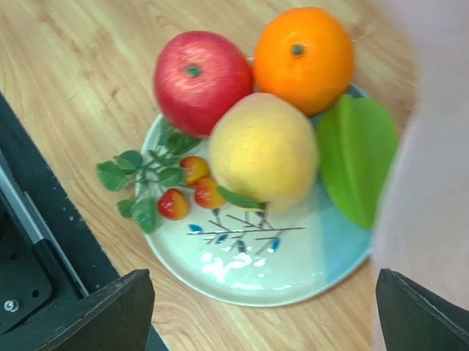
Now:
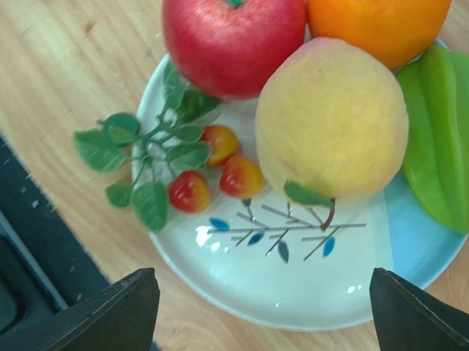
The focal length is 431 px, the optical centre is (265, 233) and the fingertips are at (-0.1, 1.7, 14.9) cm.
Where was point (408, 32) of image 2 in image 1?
[314, 86]
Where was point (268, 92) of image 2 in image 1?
[214, 130]
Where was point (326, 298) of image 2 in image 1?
[271, 282]
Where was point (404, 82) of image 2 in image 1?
[323, 120]
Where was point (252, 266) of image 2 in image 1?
[218, 259]
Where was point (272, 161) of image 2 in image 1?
[217, 176]
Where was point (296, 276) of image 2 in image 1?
[250, 266]
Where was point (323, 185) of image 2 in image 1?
[249, 191]
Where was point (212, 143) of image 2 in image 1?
[189, 169]
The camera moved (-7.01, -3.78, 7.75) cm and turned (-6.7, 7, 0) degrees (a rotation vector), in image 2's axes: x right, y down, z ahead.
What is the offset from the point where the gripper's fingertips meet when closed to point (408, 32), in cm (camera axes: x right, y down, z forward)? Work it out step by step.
Same point in image 1: (314, 86)
Lens distortion: small
With the camera's turn undone = (314, 86) rotated by (6.7, -7, 0) degrees = (262, 28)
Disparity in x = 262 − 408 = -146 px
Pixels from centre = 262 − 265 = -3 px
Depth = (focal length × move right − pixels from centre × move ahead) / disparity = (431 × (-7.01) − (-3) × 7.75) / (-146) = (-3021.31 − (-23.25)) / (-146) = -2998.06 / (-146) = 20.5 cm
Right of the camera = (x − centre x) × depth / focal length = (408 − 265) × 20.5 / 431 = 6.8 cm
Down from the camera = (y − centre y) × depth / focal length = (32 − 233) × 20.5 / 431 = -9.6 cm
Offset = (right, down, depth) − fingertips = (6.8, -9.6, 20.5) − (-0.1, 1.7, 14.9) = (6.9, -11.3, 5.6) cm
Is that point where the fingertips would close? no
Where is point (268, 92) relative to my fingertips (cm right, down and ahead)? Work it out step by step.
Same point in image 1: (214, 130)
Lens distortion: small
With the camera's turn undone = (214, 130) rotated by (6.7, -7, 0) degrees = (157, 72)
Disparity in x = 157 − 268 = -111 px
Pixels from centre = 157 − 265 = -108 px
Depth = (focal length × move right − pixels from centre × move ahead) / disparity = (431 × (-7.01) − (-108) × 7.75) / (-111) = (-3021.31 − (-837)) / (-111) = -2184.31 / (-111) = 19.7 cm
Right of the camera = (x − centre x) × depth / focal length = (268 − 265) × 19.7 / 431 = 0.1 cm
Down from the camera = (y − centre y) × depth / focal length = (92 − 233) × 19.7 / 431 = -6.4 cm
Offset = (right, down, depth) − fingertips = (0.1, -6.4, 19.7) − (-0.1, 1.7, 14.9) = (0.2, -8.1, 4.8) cm
Is that point where the fingertips would close? no
